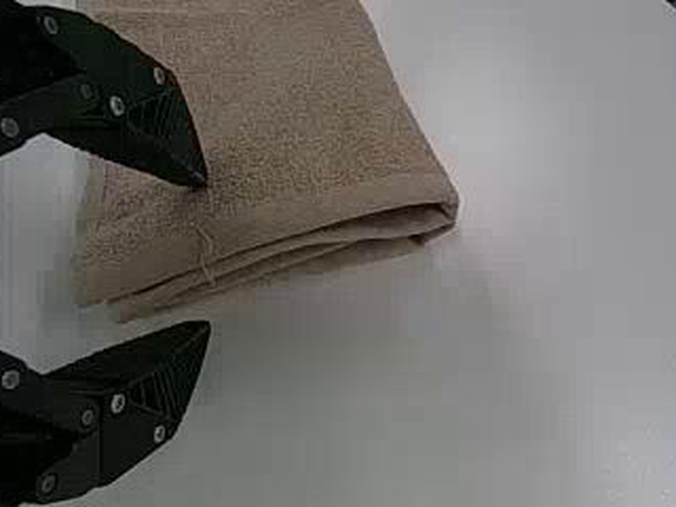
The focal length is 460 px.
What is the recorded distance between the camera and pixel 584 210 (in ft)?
0.858

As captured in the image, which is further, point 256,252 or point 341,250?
point 341,250

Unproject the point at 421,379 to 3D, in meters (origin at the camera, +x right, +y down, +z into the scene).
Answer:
(0.036, 0.054, 0.195)

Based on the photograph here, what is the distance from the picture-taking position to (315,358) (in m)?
0.196

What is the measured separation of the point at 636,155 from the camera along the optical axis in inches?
11.64

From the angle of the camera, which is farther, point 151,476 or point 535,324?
point 535,324

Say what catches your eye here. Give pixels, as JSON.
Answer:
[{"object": "towel", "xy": [277, 117]}]

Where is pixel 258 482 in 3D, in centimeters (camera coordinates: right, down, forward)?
(-2.9, 8.4, 16.9)

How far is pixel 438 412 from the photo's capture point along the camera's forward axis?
18.8 cm

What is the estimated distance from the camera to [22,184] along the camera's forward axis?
0.760 ft

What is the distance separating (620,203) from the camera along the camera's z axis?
268mm

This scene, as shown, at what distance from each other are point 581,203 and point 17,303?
29.0cm

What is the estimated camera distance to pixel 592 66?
35.1 centimetres

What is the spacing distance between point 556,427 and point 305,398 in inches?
4.22

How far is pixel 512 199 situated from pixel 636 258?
0.077 meters

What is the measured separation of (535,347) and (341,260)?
0.101 meters

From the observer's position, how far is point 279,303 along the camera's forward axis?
8.22 inches

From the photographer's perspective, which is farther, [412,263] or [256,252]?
[412,263]
